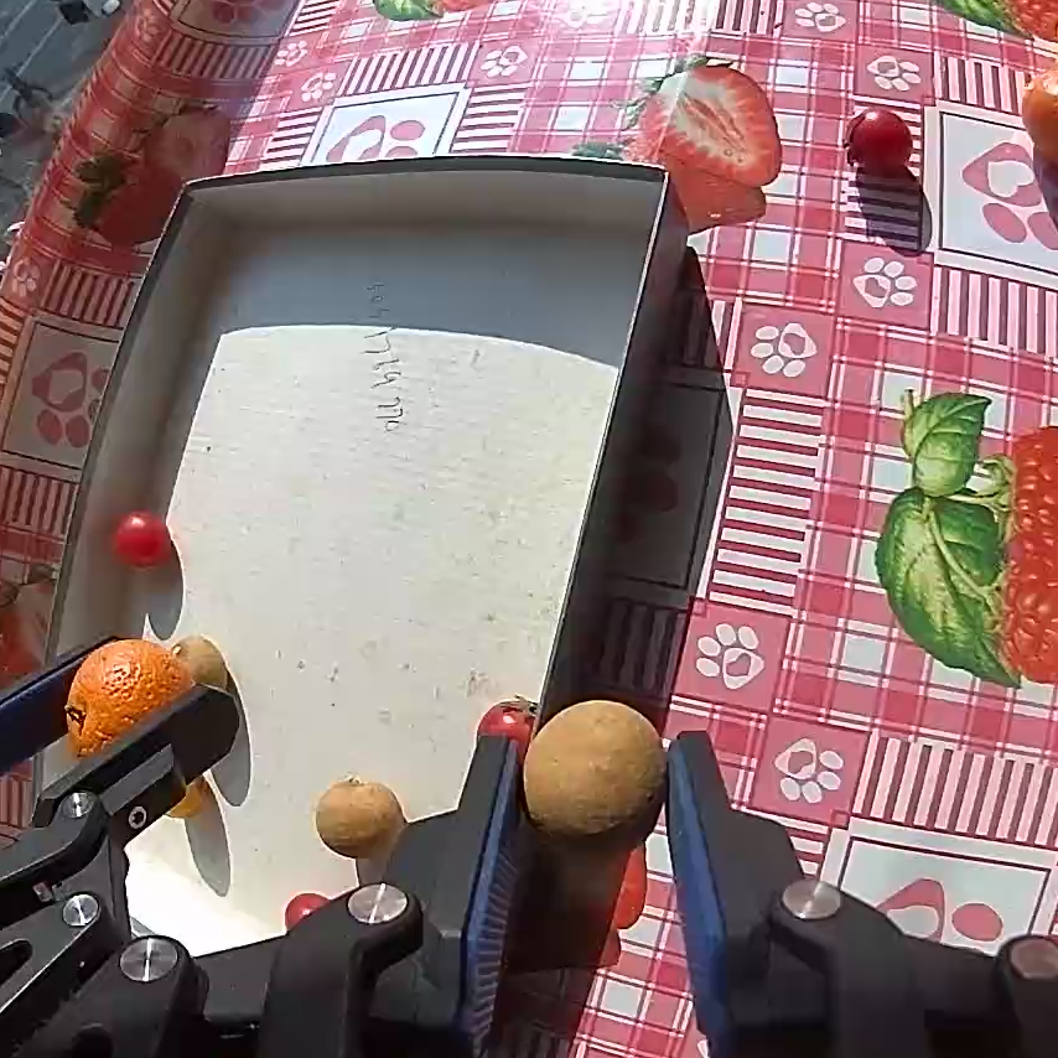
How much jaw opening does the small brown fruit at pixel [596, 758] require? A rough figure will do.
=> 2 cm.
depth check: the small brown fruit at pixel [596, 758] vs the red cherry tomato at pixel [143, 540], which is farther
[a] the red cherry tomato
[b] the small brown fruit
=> [a] the red cherry tomato
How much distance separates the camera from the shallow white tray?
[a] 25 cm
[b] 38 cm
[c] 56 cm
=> [a] 25 cm
